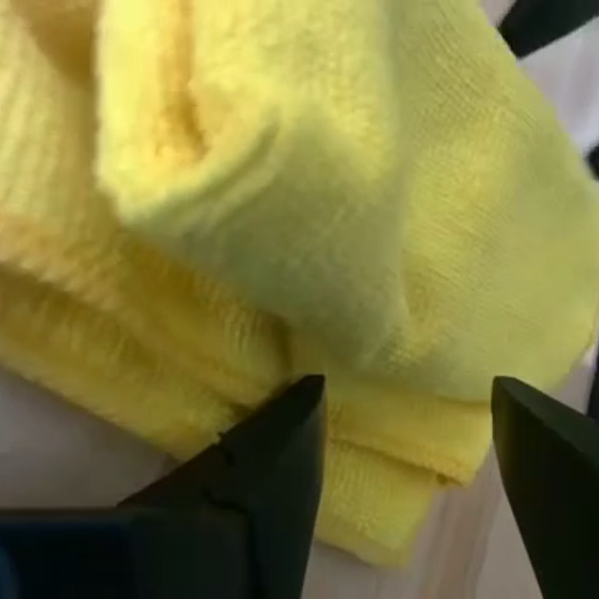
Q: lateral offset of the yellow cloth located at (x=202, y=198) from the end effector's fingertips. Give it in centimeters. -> left 2.9 cm
